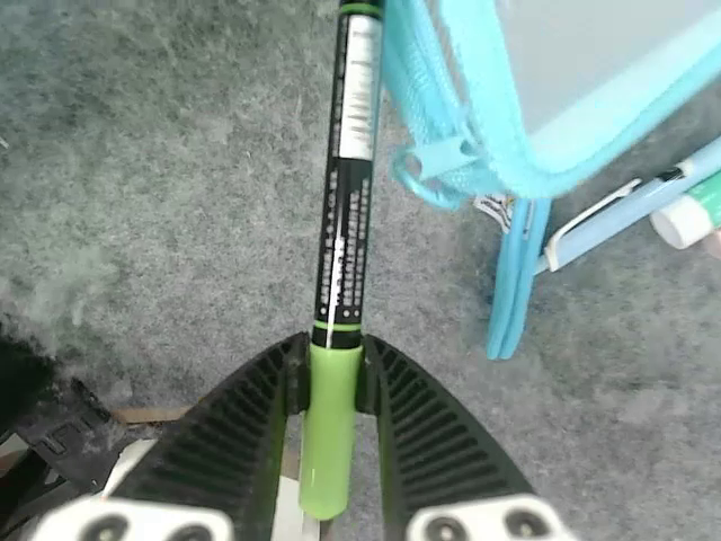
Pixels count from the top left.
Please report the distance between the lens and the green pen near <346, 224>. approx. 12.5 cm
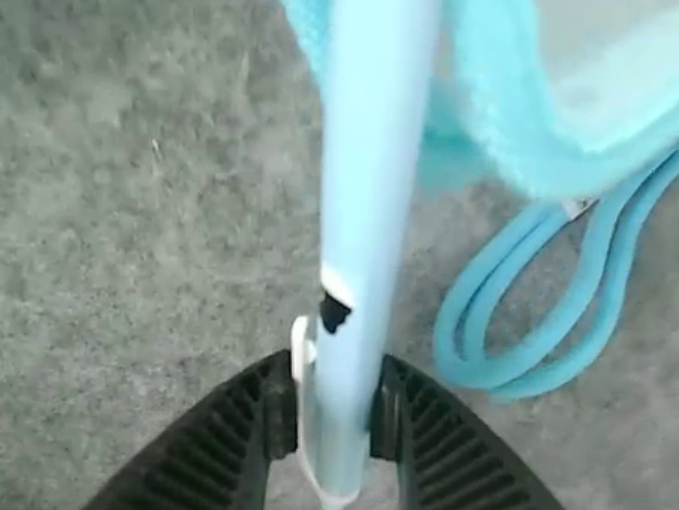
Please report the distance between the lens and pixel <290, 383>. approx. 11.9 cm
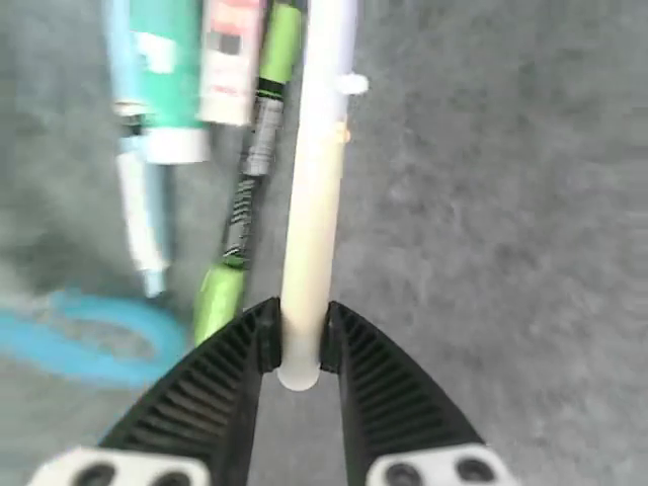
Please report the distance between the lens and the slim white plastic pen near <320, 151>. approx. 12.3 cm
